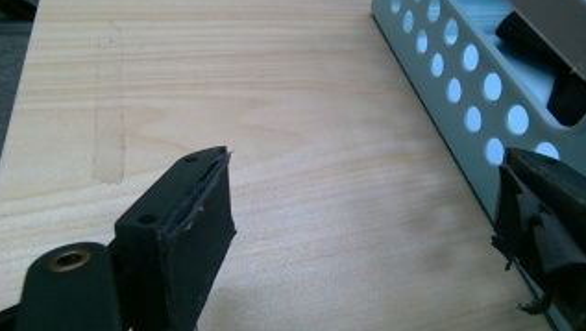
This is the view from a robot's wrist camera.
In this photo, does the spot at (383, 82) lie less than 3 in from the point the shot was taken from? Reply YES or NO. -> NO
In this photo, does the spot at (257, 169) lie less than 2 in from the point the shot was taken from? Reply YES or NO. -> NO
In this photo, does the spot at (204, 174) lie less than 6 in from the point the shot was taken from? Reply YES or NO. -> YES
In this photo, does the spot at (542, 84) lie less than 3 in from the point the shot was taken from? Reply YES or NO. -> NO
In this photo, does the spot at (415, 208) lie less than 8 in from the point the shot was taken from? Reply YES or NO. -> YES
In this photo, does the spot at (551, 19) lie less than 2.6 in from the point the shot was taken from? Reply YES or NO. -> NO
